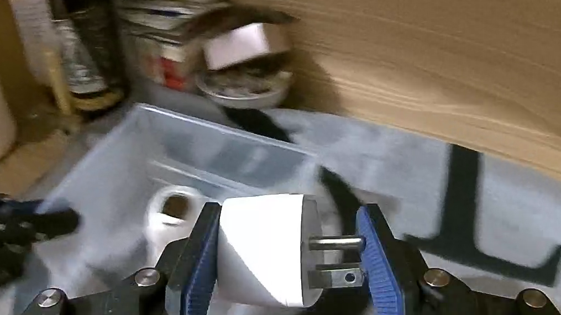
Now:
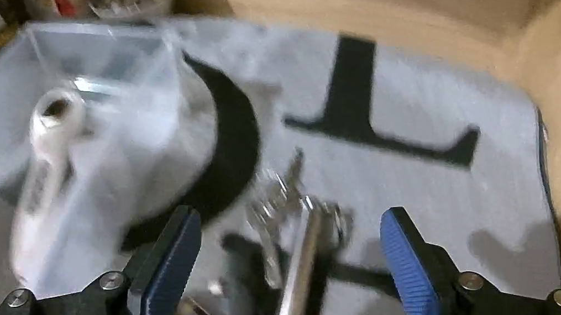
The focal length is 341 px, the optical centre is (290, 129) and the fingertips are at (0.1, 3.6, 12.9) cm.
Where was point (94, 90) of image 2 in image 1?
[208, 182]
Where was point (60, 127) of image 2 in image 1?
[181, 226]
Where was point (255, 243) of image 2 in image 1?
out of view
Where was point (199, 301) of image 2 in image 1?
out of view
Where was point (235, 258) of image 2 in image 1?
out of view
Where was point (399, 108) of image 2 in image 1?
[501, 226]
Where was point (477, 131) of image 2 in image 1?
out of view
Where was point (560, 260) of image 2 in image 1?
out of view
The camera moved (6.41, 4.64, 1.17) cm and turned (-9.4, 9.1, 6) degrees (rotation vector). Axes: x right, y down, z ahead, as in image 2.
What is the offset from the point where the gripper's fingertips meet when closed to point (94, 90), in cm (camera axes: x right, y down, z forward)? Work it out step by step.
Same point in image 1: (208, 182)
Lens distortion: too large to triangulate
Depth ≈ 27.9 cm
Right of the camera ≈ -18.3 cm
Down from the camera ≈ -3.6 cm
Offset = (right, down, depth) − fingertips = (-18.3, -3.6, 27.9) − (0.1, 3.6, 12.9) = (-18.4, -7.2, 15.0) cm
Between the fingers? no
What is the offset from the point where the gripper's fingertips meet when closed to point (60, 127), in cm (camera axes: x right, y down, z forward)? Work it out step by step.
Same point in image 1: (181, 226)
Lens distortion: too large to triangulate
Depth ≈ 21.2 cm
Right of the camera ≈ -17.1 cm
Down from the camera ≈ -0.1 cm
Offset = (right, down, depth) − fingertips = (-17.1, -0.1, 21.2) − (0.1, 3.6, 12.9) = (-17.2, -3.7, 8.3) cm
Between the fingers? no
